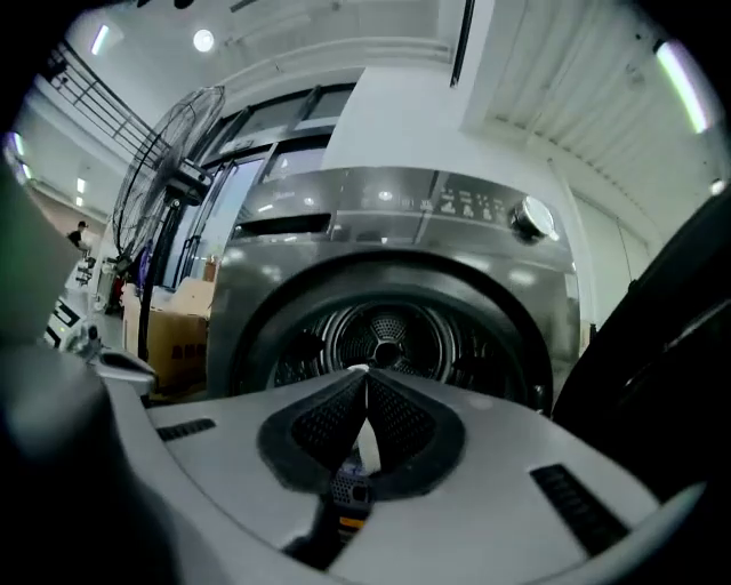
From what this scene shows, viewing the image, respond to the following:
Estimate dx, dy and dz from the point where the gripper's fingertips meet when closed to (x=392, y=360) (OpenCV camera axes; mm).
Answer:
(96, 239, 535)

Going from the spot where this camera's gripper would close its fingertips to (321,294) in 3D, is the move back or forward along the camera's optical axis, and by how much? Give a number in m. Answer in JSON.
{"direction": "forward", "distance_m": 0.110}

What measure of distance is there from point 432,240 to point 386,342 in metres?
0.533

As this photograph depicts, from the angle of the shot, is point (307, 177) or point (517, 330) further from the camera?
point (307, 177)

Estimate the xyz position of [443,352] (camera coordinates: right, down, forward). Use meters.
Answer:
(0.289, 0.259, 0.618)

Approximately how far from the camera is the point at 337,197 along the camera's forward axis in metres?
0.226

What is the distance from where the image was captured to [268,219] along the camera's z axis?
240mm

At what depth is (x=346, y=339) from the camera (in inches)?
26.24

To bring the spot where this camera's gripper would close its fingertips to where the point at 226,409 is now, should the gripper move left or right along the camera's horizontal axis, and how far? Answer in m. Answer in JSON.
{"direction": "left", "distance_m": 0.045}

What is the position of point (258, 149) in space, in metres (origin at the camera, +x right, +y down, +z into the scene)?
(-1.548, -1.914, 1.787)

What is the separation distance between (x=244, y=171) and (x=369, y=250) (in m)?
2.804

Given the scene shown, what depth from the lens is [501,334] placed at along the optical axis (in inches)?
7.44

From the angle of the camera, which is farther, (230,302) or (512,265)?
(230,302)

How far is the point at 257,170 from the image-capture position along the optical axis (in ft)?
5.794

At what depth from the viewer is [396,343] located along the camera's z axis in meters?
0.652

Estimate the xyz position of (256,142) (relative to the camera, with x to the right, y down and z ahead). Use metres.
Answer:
(-1.640, -2.086, 1.799)

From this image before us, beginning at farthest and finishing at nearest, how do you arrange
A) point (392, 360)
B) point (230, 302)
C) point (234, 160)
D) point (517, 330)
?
point (234, 160), point (392, 360), point (230, 302), point (517, 330)

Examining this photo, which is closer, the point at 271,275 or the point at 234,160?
the point at 271,275

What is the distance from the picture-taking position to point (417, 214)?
8.20 inches

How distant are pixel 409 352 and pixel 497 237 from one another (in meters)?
0.552

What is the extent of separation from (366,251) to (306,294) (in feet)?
0.310

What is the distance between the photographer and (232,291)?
226 millimetres

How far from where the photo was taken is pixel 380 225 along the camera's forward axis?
0.208 metres

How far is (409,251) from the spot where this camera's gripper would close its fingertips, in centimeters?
14.1

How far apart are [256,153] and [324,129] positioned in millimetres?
1073

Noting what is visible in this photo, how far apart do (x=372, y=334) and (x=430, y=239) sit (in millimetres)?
531

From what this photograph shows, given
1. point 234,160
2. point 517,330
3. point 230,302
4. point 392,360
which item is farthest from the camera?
point 234,160
